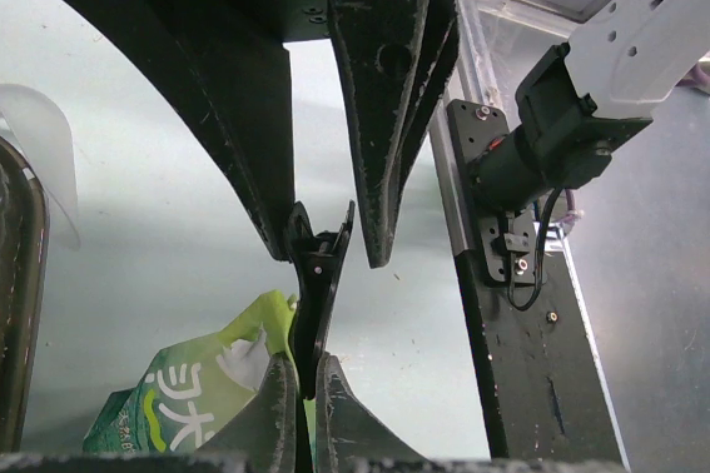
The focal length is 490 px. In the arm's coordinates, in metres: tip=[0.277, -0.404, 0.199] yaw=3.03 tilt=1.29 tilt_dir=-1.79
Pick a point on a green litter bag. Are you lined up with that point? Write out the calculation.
Green litter bag: at (197, 384)
Where the gripper would land if it went straight down: (307, 358)
Error right in the picture ≈ -0.028 m
Error up in the picture ≈ -0.002 m
Picture right, in the arm's axes = (cos(yaw), sin(yaw)) = (cos(3.03), sin(3.03)) = (-0.994, 0.111)
Picture up, in the arm's axes = (-sin(yaw), cos(yaw)) = (-0.111, -0.994)
Move = error right · picture right + error up · picture up = -0.028 · (-0.994, 0.111) + (-0.002) · (-0.111, -0.994) = (0.028, -0.001) m
Goal = tip + move = (0.277, -0.404) + (0.028, -0.001) = (0.305, -0.405) m
Length of the move = √(0.028² + (-0.001)²) = 0.028 m
Lined up (within 0.02 m)? 0.028 ≥ 0.02, so no
